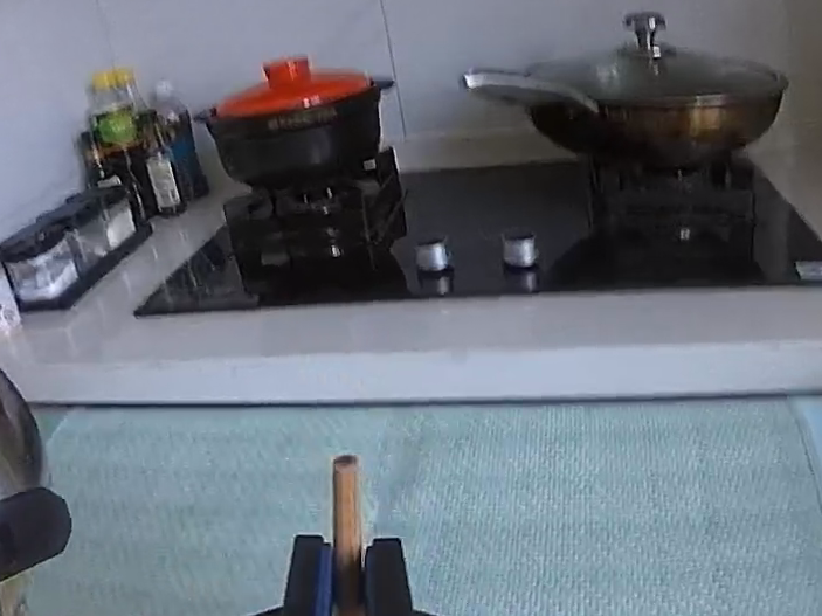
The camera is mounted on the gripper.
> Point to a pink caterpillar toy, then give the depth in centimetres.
not found
> Can you see the red-lidded pot?
yes
> Give a pixel on a black hob, and its distance along the optical axis in centimetres.
508,248, 69.6cm
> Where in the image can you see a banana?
not in view
> Find the lidded wok. Give the pixel, then the depth in centimetres.
660,102, 60.9cm
